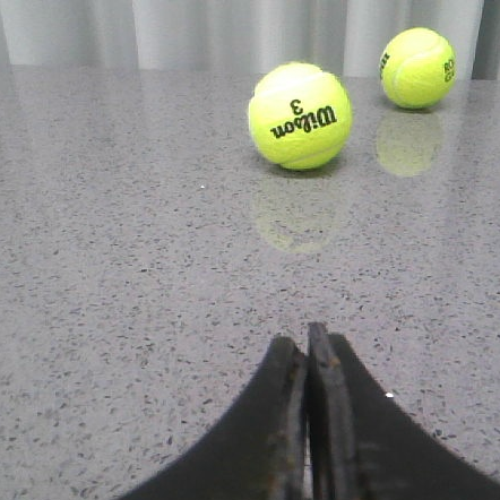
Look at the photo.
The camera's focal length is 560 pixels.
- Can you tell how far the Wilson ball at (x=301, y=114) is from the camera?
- 32.8 cm.
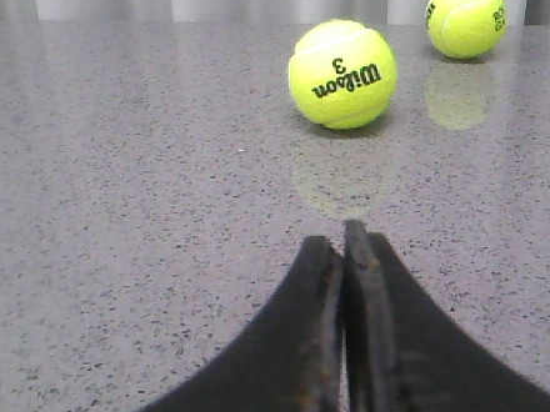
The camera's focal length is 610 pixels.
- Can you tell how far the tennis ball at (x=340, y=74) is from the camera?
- 34.5 cm.
